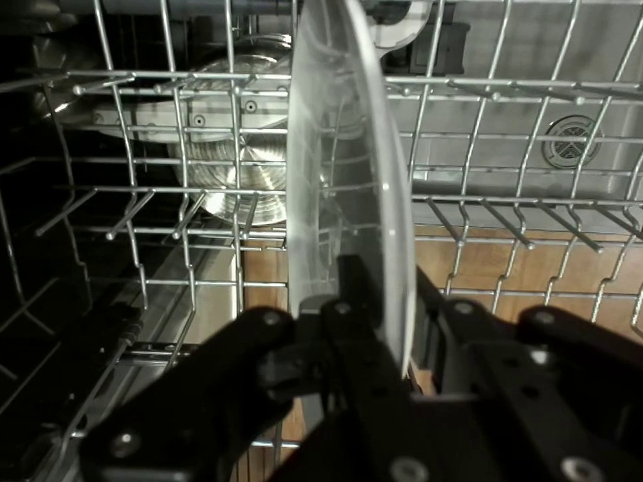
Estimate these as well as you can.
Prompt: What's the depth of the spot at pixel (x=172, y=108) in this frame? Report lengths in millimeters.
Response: 369

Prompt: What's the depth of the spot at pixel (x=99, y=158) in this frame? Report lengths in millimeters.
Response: 360

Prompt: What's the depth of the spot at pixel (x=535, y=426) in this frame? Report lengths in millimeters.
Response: 81

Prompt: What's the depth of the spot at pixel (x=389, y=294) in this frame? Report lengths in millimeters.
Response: 138

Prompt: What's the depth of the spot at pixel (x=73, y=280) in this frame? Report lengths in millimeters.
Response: 395

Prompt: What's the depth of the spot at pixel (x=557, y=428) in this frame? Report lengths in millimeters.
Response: 80

